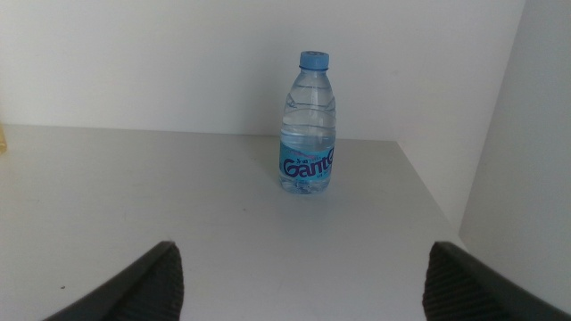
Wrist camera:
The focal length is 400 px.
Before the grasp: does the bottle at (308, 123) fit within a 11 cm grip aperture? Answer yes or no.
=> yes
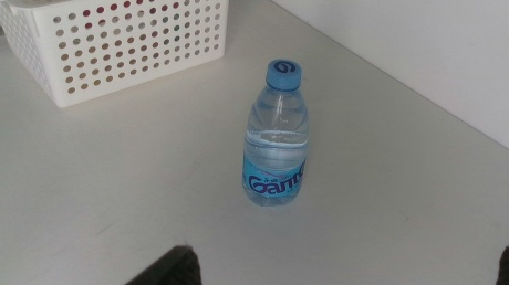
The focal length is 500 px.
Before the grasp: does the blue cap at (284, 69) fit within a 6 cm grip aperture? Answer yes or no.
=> yes
